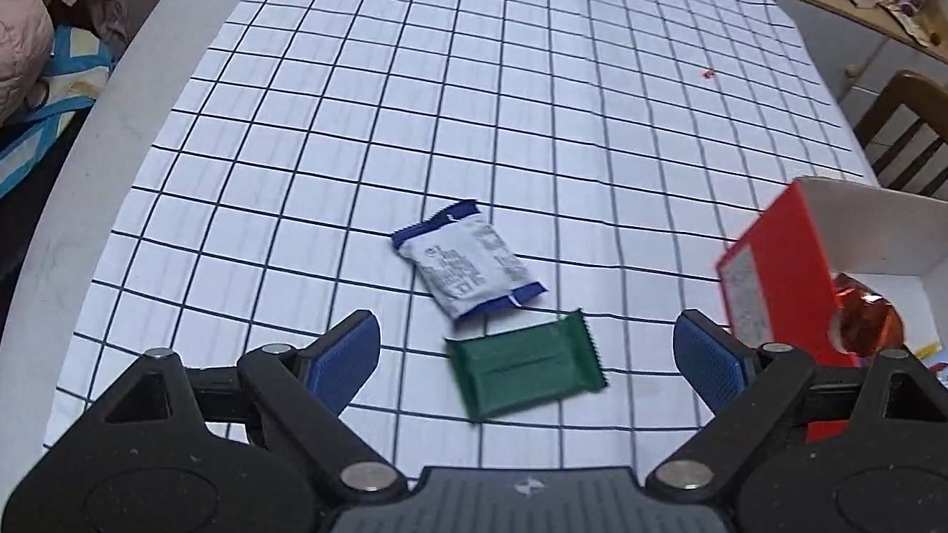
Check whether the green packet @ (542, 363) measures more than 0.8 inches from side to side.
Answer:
yes
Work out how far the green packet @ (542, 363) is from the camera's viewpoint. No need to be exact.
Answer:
~12 inches
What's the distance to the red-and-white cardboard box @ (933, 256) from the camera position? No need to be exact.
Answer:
~17 inches
